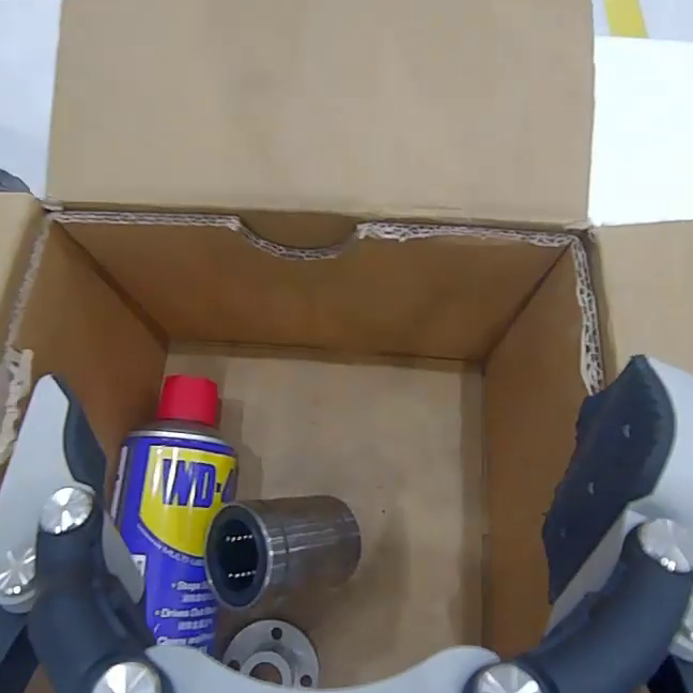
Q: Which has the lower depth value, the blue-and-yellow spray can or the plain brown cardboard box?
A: plain brown cardboard box
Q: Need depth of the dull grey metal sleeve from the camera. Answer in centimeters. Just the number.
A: 23.9
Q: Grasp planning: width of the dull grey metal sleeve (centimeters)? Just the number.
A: 4.6
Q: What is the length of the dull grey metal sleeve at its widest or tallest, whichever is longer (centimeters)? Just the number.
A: 8.4
